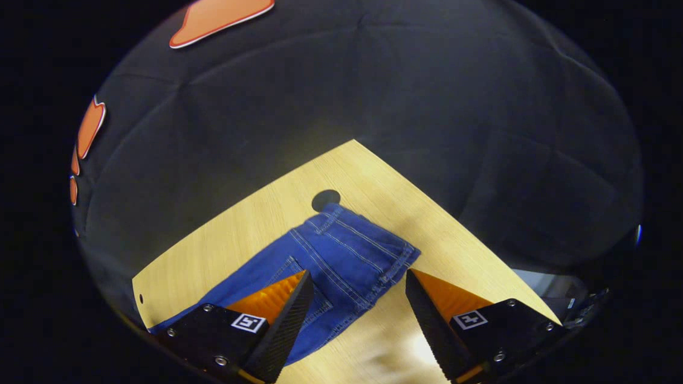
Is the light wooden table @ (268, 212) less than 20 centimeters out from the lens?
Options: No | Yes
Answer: No
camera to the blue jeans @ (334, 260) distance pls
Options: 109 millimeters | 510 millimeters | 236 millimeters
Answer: 236 millimeters
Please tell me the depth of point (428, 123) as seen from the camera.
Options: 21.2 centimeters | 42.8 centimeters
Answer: 42.8 centimeters
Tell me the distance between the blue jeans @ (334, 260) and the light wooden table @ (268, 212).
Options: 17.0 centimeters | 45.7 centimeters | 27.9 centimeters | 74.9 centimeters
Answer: 17.0 centimeters
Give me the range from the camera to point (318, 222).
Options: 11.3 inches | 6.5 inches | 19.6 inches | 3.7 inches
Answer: 11.3 inches
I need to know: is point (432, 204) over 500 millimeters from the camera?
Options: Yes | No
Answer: No
